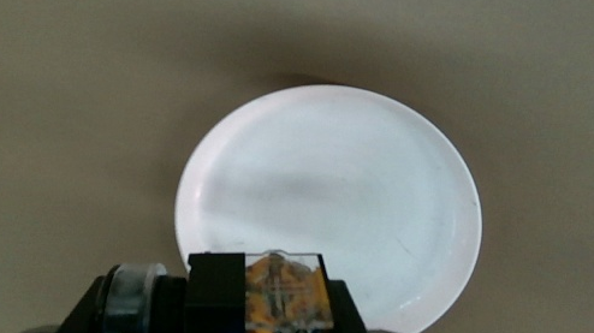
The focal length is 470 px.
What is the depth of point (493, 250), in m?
0.29
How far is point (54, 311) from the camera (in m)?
0.36
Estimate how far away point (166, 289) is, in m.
0.13
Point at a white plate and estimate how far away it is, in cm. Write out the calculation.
Location: (339, 173)
Opposite edges: (198, 146), (478, 249)
Size in pixels = sqrt((478 - 198)^2 + (249 - 146)^2) = 298 px
True size: about 17.8 cm
Depth = focal length * true size / size in pixels = 470 * 17.8 / 298 = 28.1 cm
